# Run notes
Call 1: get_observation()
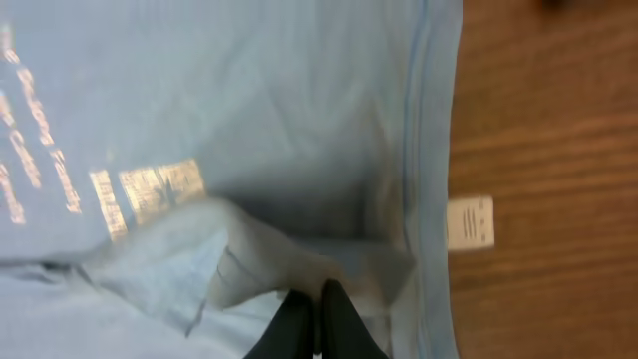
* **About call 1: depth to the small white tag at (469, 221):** 0.166 meters
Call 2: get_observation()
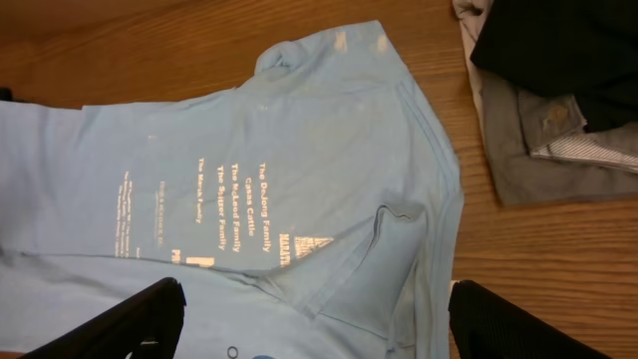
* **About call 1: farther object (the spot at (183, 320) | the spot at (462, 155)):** The spot at (183, 320)
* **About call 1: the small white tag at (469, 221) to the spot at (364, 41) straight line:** 0.105 meters
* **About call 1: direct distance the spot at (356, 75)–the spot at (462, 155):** 0.066 meters
